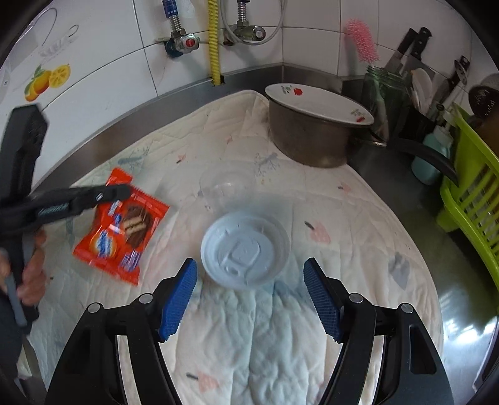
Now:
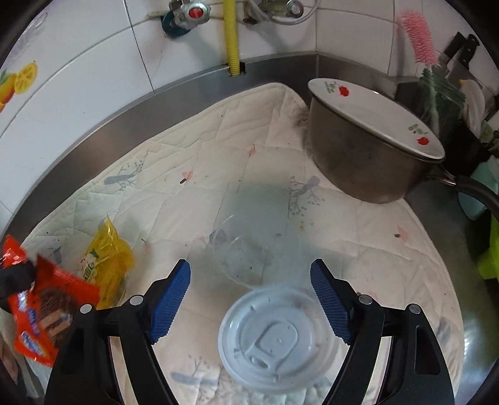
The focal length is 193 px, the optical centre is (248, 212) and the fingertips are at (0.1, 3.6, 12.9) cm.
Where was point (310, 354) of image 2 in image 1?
[270, 265]
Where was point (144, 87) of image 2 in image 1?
[151, 93]
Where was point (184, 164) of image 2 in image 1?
[179, 150]
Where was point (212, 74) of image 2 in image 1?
[200, 84]
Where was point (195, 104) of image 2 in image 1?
[188, 106]
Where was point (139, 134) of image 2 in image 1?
[146, 128]
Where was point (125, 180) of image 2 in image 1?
[134, 162]
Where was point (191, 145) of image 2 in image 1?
[185, 136]
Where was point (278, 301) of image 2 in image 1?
[245, 227]
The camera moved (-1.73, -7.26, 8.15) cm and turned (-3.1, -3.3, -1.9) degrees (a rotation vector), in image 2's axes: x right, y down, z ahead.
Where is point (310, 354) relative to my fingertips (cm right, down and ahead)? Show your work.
Match in image 1: (270, 265)
Lens distortion: too large to triangulate
Depth ≈ 12.4 cm
Right of the camera ≈ 5.2 cm
Down from the camera ≈ 12.2 cm
Offset = (right, down, depth) - fingertips = (5.2, 12.2, 12.4) - (0.1, 3.6, 12.9) = (5.1, 8.6, -0.5) cm
Between the fingers? no
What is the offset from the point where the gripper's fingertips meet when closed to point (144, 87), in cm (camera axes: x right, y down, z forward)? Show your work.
Match in image 1: (151, 93)
Lens distortion: too large to triangulate
Depth ≈ 18.9 cm
Right of the camera ≈ -13.9 cm
Down from the camera ≈ -16.7 cm
Offset = (right, down, depth) - fingertips = (-13.9, -16.7, 18.9) - (0.1, 3.6, 12.9) = (-14.0, -20.3, 6.0) cm
Between the fingers? no
